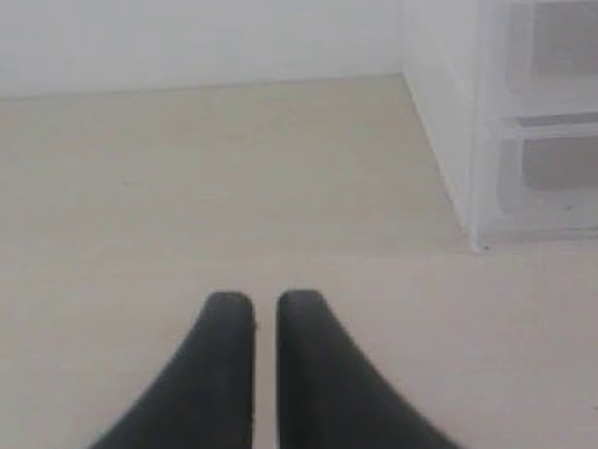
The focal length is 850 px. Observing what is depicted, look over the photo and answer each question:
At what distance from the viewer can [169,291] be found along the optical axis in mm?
468

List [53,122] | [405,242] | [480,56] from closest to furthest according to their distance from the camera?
1. [480,56]
2. [405,242]
3. [53,122]

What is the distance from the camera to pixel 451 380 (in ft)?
1.322

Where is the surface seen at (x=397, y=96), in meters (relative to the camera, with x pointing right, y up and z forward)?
(0.076, 0.099, 0.661)

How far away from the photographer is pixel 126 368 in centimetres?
42.0

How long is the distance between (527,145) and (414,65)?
0.601ft

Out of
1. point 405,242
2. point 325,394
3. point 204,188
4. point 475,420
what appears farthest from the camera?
point 204,188

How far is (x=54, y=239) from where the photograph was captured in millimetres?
518

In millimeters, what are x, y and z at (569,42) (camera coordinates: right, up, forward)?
(136, 92, 433)

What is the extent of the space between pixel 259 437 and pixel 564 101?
37.6cm

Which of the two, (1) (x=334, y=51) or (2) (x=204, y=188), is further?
(1) (x=334, y=51)

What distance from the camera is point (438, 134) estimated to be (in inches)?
21.73

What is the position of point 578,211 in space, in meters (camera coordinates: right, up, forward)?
(0.155, 0.008, 0.485)

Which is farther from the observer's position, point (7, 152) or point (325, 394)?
point (7, 152)

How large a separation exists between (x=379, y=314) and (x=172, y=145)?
23.7 cm

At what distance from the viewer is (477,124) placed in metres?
0.452

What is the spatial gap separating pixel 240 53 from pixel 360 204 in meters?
0.213

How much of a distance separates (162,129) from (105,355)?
0.248 meters

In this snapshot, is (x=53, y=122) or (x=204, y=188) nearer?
(x=204, y=188)

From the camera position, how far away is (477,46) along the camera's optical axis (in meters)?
0.433

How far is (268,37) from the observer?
675 millimetres

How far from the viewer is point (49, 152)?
0.615m

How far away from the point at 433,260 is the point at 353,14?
0.264 meters
